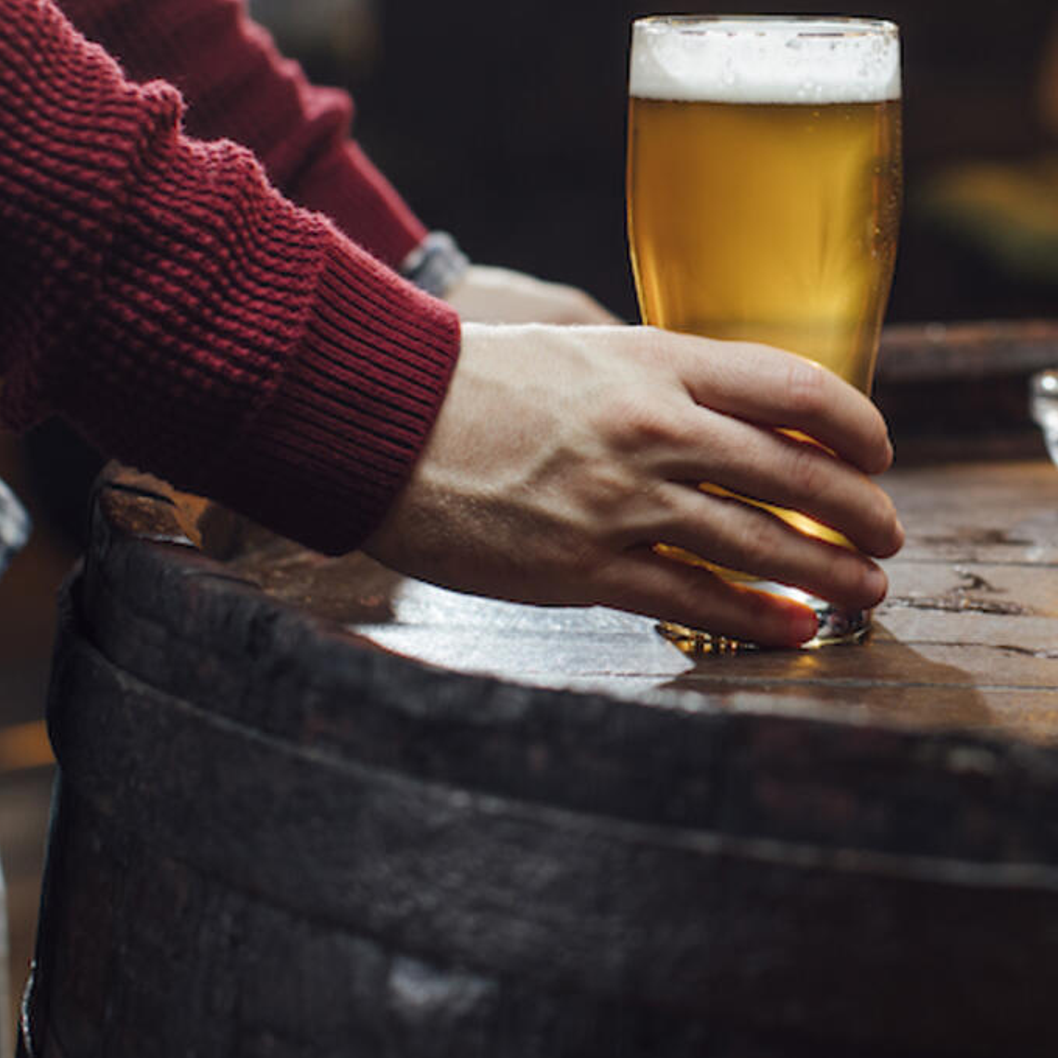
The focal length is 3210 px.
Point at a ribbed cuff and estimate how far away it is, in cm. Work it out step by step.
Location: (349, 409)
Edges: (288, 534), (406, 285)
Span in the image = √((406 − 288)² + (534 − 285)²) = 276 px
Actual span ≈ 6.8 cm
Depth = focal length × actual span ÷ span in the image = 3210 × 6.8 ÷ 276 = 79.1 cm
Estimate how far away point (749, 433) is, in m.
0.810
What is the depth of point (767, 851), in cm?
66.0
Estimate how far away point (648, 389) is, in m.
0.802
